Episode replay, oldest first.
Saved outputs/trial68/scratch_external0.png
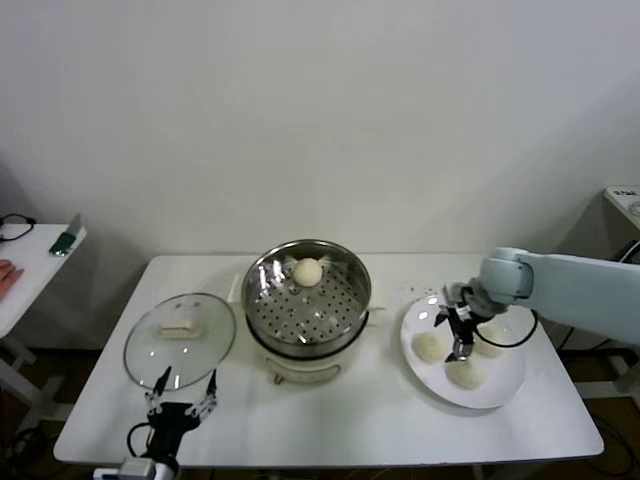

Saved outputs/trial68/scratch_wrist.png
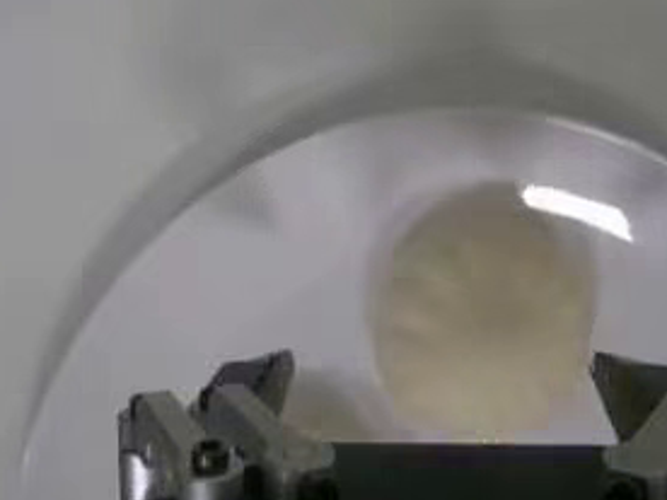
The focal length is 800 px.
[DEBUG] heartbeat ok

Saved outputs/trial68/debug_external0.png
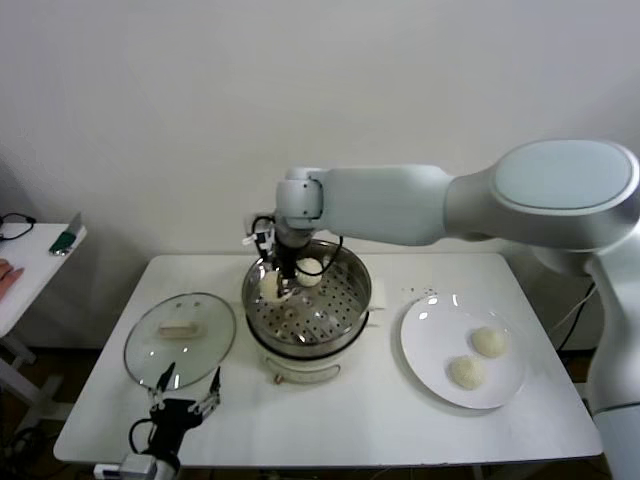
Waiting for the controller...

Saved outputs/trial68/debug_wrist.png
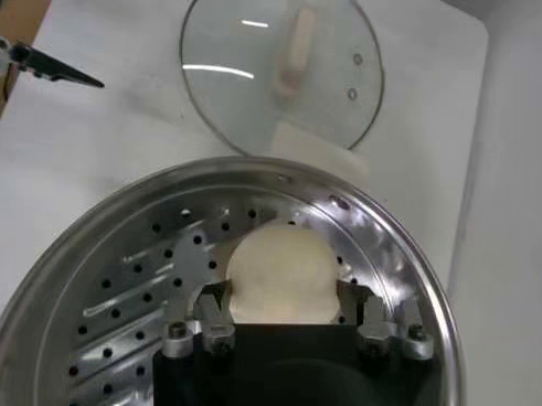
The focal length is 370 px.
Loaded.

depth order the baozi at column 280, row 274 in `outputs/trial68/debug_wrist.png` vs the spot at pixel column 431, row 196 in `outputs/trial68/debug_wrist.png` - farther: The spot at pixel column 431, row 196 in `outputs/trial68/debug_wrist.png`
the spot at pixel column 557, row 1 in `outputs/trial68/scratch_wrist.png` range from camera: 0.303 metres
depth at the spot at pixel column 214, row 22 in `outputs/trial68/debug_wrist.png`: 0.482 metres
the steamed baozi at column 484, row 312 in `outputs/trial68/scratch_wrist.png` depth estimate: 0.297 metres
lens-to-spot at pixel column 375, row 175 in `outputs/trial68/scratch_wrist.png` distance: 0.288 metres
